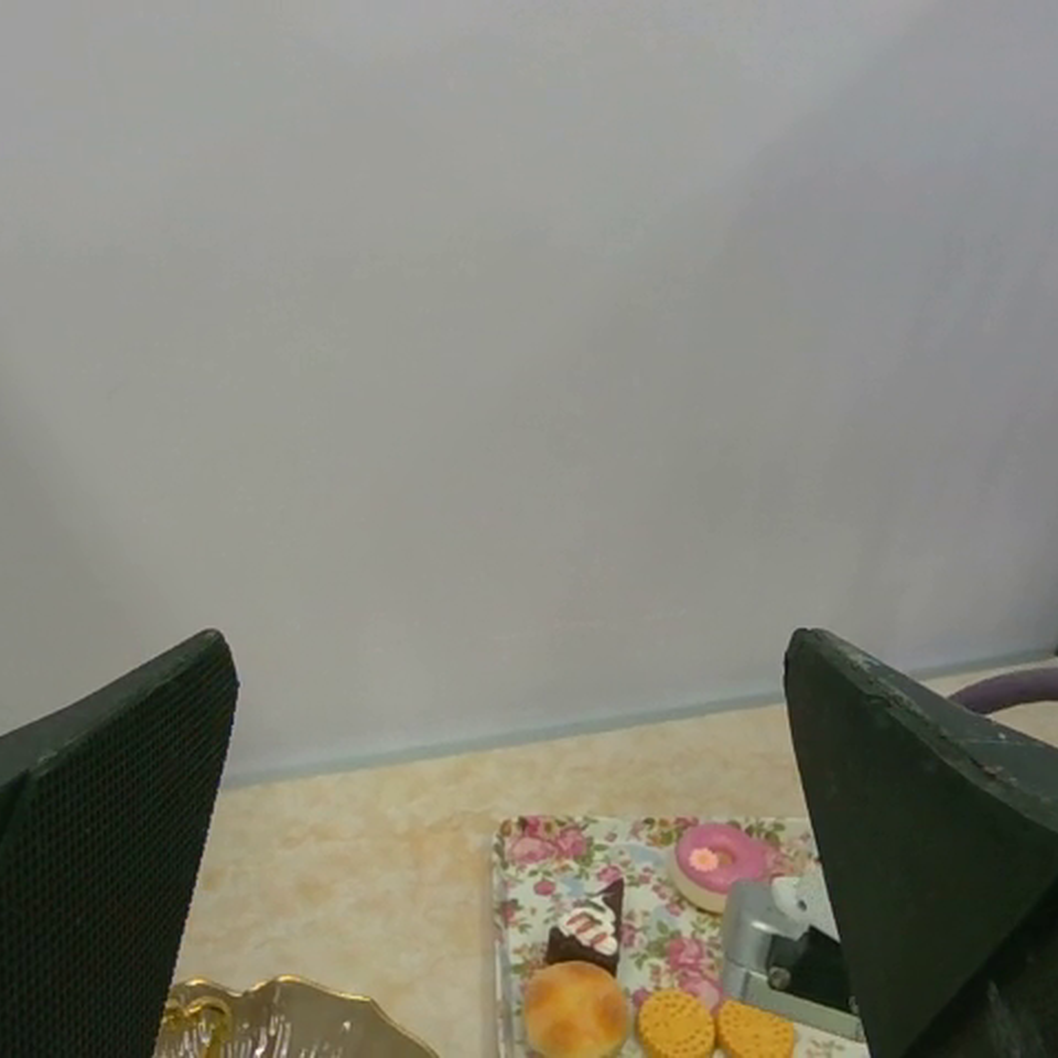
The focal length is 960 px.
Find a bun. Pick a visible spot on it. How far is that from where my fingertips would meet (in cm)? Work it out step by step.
Where the fingertips would meet: at (509, 653), depth ≈ 14.9 cm
Bun: at (574, 992), depth ≈ 57.0 cm
Forward = object depth − fingertip depth = 57.0 − 14.9 = 42.1 cm
Right of the fingertips ≈ 3.9 cm
Down from the fingertips ≈ 25.9 cm
Total distance = √(forward² + right² + down²) = √(42.1² + 3.9² + 25.9²) = 49.6 cm
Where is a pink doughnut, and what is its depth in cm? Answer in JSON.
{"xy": [717, 858], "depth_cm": 67.2}
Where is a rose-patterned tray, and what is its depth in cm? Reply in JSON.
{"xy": [560, 854], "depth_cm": 71.0}
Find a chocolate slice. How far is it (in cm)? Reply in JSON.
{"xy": [587, 935], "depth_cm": 60.9}
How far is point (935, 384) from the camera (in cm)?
81.9
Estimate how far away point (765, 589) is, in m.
0.87
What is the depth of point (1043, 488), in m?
0.91
